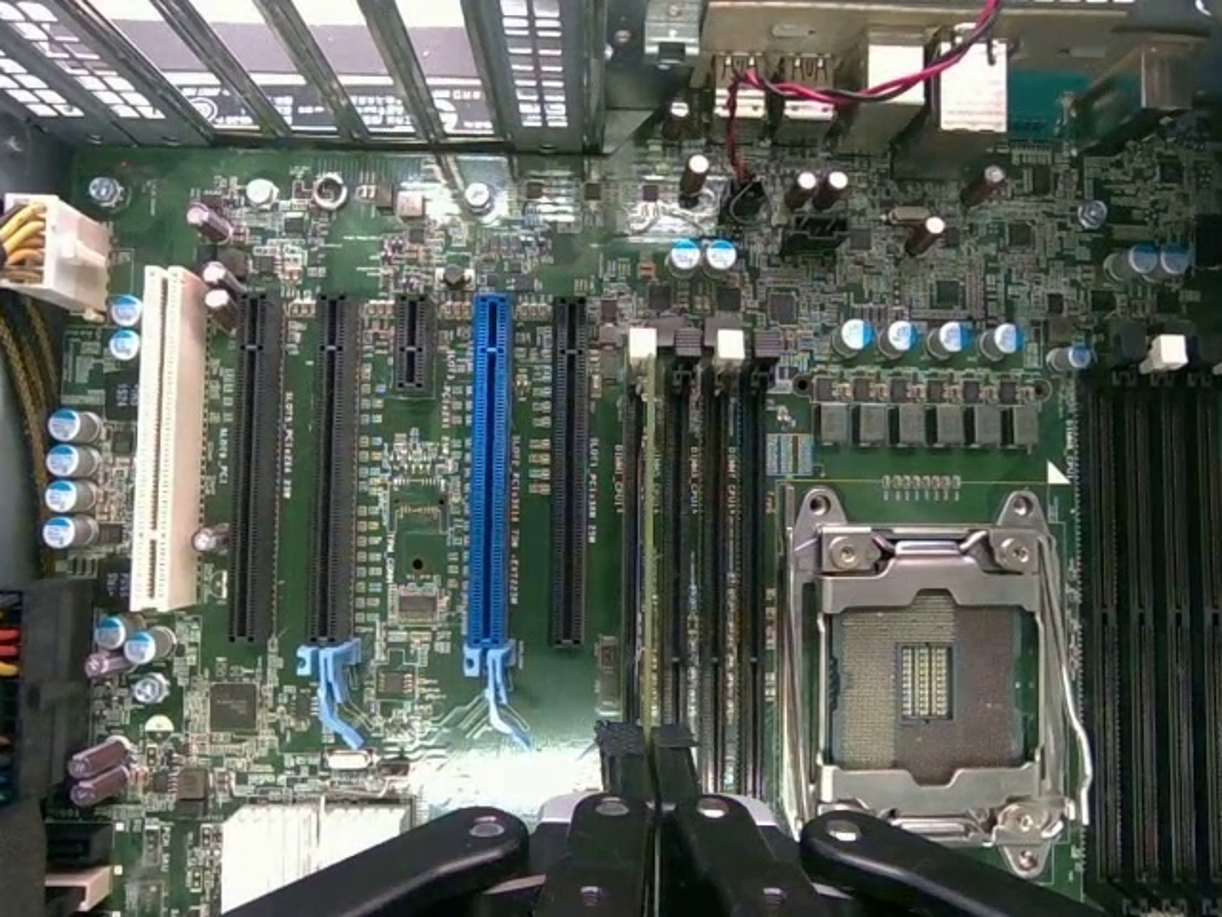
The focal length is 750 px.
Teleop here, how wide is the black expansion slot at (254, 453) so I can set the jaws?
approx. 1.3 centimetres

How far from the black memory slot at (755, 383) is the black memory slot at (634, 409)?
approx. 3.3 centimetres

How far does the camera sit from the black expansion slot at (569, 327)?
approx. 20.3 centimetres

